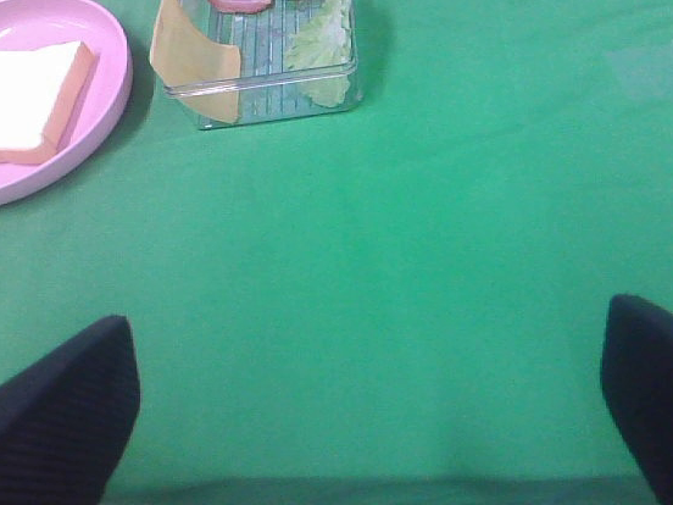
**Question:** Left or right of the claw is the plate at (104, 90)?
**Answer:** Should be left.

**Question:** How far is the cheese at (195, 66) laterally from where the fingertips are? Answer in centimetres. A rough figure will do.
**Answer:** Roughly 11 cm left.

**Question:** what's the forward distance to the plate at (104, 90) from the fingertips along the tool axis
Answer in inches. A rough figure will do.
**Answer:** 15 in.

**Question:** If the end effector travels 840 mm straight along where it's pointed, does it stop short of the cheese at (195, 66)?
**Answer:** Nope

